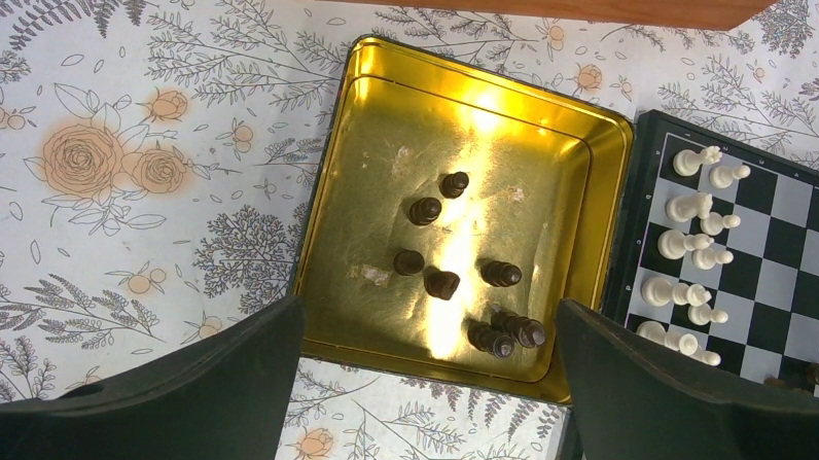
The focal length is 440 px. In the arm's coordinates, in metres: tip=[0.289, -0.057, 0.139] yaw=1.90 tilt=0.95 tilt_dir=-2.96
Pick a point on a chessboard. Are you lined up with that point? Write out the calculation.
Chessboard: at (791, 288)
Going straight down, the gripper lands at: (394, 294)
Error right in the picture: about 0.285 m
Error up in the picture: about 0.003 m
Picture right, in the arm's axes = (cos(yaw), sin(yaw)) = (cos(1.90), sin(1.90)) = (-0.323, 0.946)
Picture up, in the arm's axes = (-sin(yaw), cos(yaw)) = (-0.946, -0.323)
Move = error right * picture right + error up * picture up = 0.285 * (-0.323, 0.946) + 0.003 * (-0.946, -0.323) = (-0.095, 0.269) m
Goal = tip + move = (0.289, -0.057) + (-0.095, 0.269) = (0.194, 0.212) m
Length of the move = sqrt((-0.095)^2 + 0.269^2) = 0.285 m
Lined up (within 0.02 m)? 0.285 >= 0.02, so no
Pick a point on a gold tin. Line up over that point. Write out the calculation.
Gold tin: at (434, 118)
Going straight down, the gripper lands at: (394, 294)
Error right in the picture: about 0.025 m
Error up in the picture: about 0.112 m
Picture right, in the arm's axes = (cos(yaw), sin(yaw)) = (cos(1.90), sin(1.90)) = (-0.323, 0.946)
Picture up, in the arm's axes = (-sin(yaw), cos(yaw)) = (-0.946, -0.323)
Move = error right * picture right + error up * picture up = 0.025 * (-0.323, 0.946) + 0.112 * (-0.946, -0.323) = (-0.114, -0.013) m
Goal = tip + move = (0.289, -0.057) + (-0.114, -0.013) = (0.175, -0.070) m
Length of the move = sqrt((-0.114)^2 + (-0.013)^2) = 0.115 m
Lined up already (within 0.02 m)? 0.115 >= 0.02, so no
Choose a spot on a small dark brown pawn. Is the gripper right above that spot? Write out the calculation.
Small dark brown pawn: at (425, 210)
Going straight down, the gripper lands at: (394, 294)
Error right in the picture: about 0.016 m
Error up in the picture: about 0.050 m
Picture right, in the arm's axes = (cos(yaw), sin(yaw)) = (cos(1.90), sin(1.90)) = (-0.323, 0.946)
Picture up, in the arm's axes = (-sin(yaw), cos(yaw)) = (-0.946, -0.323)
Move = error right * picture right + error up * picture up = 0.016 * (-0.323, 0.946) + 0.050 * (-0.946, -0.323) = (-0.052, -0.001) m
Goal = tip + move = (0.289, -0.057) + (-0.052, -0.001) = (0.237, -0.058) m
Length of the move = sqrt((-0.052)^2 + (-0.001)^2) = 0.052 m
Lined up (within 0.02 m)? 0.052 >= 0.02, so no
